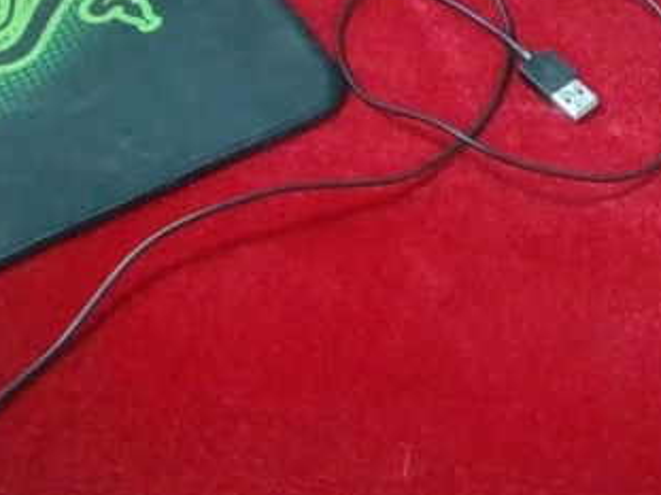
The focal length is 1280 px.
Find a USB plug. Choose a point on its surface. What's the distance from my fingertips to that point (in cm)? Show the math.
Where the fingertips would meet: pixel (432, 455), depth ≈ 12.0 cm
USB plug: pixel (549, 75), depth ≈ 46.3 cm
Ahead = object depth - fingertip depth = 46.3 - 12.0 = 34.3 cm
Right of the fingertips ≈ 5.6 cm
Down from the fingertips ≈ -4.9 cm
Total distance = √(ahead² + right² + down²) = √(34.3² + 5.6² + (-4.9)²) = 35.1 cm
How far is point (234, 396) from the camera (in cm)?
39.4
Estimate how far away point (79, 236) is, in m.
0.435
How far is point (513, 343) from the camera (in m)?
0.400
